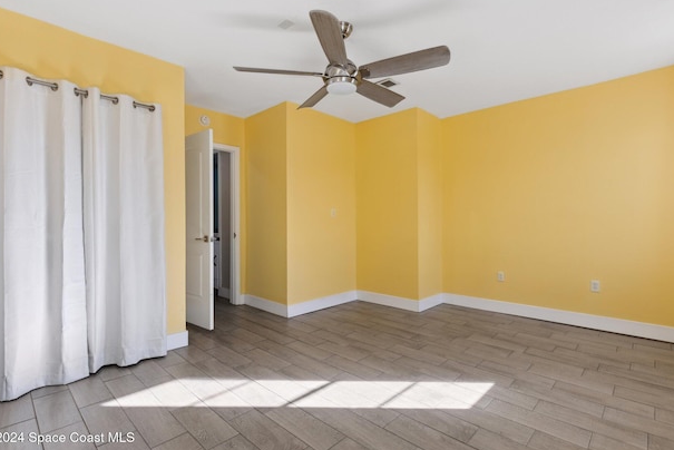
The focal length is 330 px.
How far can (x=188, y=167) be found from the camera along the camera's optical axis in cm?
376

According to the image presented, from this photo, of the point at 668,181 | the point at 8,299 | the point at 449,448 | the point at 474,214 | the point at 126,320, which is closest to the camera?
the point at 449,448

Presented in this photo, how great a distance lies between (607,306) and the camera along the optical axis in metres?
3.53

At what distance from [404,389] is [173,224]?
8.04 ft

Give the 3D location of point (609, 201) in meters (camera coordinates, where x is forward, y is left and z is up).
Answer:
(3.51, -2.92, 0.26)

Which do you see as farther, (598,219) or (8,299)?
(598,219)

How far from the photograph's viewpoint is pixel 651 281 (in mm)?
3294

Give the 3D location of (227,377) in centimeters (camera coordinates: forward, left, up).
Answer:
(257, 84, -117)

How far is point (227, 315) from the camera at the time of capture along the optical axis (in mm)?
4187

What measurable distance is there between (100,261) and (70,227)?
12.8 inches

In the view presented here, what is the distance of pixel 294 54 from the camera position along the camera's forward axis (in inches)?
114

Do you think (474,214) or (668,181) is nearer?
(668,181)

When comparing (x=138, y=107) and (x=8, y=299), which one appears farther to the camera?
(x=138, y=107)

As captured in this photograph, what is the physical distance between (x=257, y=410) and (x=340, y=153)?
360cm

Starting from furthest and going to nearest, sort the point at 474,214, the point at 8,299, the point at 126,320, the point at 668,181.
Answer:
the point at 474,214
the point at 668,181
the point at 126,320
the point at 8,299

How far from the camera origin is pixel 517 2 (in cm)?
223

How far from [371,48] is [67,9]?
2232 mm

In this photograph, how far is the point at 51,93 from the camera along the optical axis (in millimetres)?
2388

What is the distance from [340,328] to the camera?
3735 millimetres

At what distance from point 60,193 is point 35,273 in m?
0.58

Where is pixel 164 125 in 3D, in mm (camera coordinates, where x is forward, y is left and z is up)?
(3029, 1577, 912)

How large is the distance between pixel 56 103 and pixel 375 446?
122 inches

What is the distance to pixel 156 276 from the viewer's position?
9.40 feet
